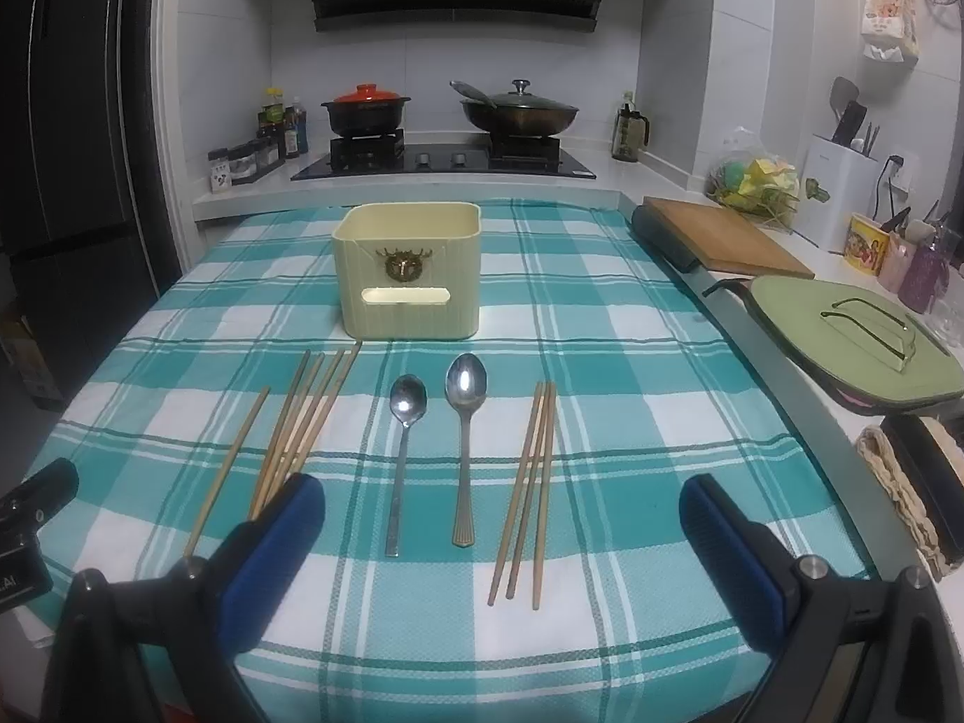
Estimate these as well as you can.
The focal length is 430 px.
Operator: Swinging the camera left or right would put the wooden cutting board seen at (723, 241) farther from the centre of view. Which is it?
(A) right
(B) left
Robot: (B)
Operator: If this image were projected onto a see-through screen, is the wooden cutting board seen at (723, 241) on the right or left for viewers behind the screen?
(A) right
(B) left
Robot: (B)
